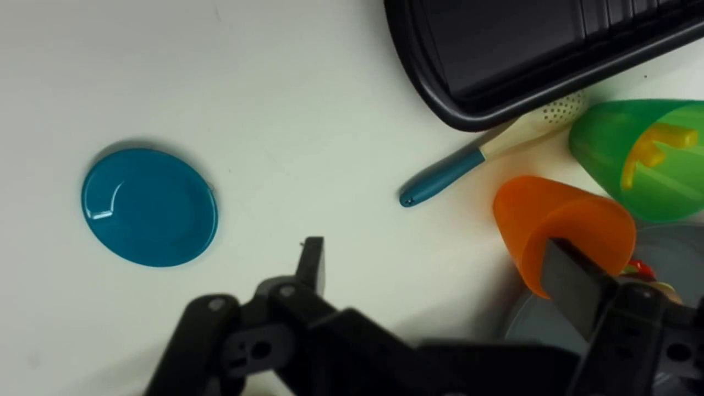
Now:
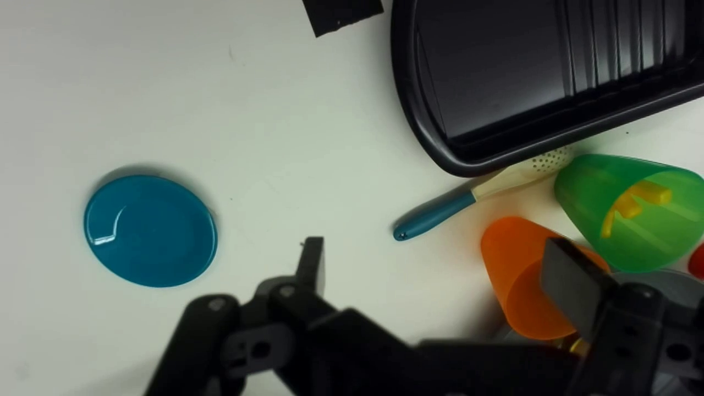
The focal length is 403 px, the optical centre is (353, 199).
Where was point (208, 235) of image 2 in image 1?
[208, 210]
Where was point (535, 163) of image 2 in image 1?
[547, 113]
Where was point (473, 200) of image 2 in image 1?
[482, 159]
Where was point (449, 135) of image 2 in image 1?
[452, 89]
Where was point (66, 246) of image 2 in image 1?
[65, 228]
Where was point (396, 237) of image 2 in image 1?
[402, 204]
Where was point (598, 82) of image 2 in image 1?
[611, 22]
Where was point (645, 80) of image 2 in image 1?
[662, 16]
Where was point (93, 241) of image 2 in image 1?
[91, 215]
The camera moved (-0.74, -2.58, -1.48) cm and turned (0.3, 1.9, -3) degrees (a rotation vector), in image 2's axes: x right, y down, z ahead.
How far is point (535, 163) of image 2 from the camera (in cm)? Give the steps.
In image 1: (547, 113)
Lens distortion: small
Without the rotation = (547, 113) rotated by (-0.3, -1.9, 3) degrees = (535, 126)
Shift in y = 126 − 163 = -37 px
Pixels from centre = 126 − 199 = -73 px
Depth = (focal length × move down − pixels from centre × move ahead) / shift = (403 × (-2.58) − (-73) × (-1.48)) / (-37) = (-1039.74 − 108.04) / (-37) = -1147.78 / (-37) = 31.0 cm
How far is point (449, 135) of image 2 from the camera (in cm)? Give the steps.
In image 1: (452, 89)
Lens distortion: small
Without the rotation = (452, 89) rotated by (-0.3, -1.9, 3) degrees = (443, 97)
Shift in y = 97 − 135 = -38 px
Pixels from centre = 97 − 199 = -102 px
Depth = (focal length × move down − pixels from centre × move ahead) / shift = (403 × (-2.58) − (-102) × (-1.48)) / (-38) = (-1039.74 − 150.96) / (-38) = -1190.7 / (-38) = 31.3 cm
